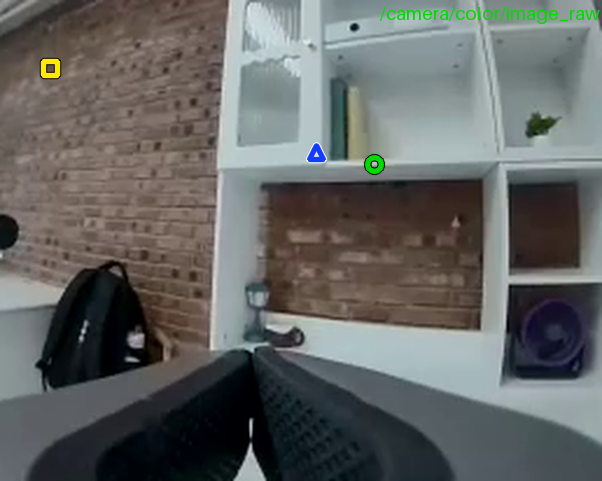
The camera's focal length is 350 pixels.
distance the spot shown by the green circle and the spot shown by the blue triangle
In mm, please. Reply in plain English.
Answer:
~149 mm
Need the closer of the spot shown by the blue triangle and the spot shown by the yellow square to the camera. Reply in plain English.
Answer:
The spot shown by the blue triangle is closest.
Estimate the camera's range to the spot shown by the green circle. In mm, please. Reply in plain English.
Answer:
849 mm.
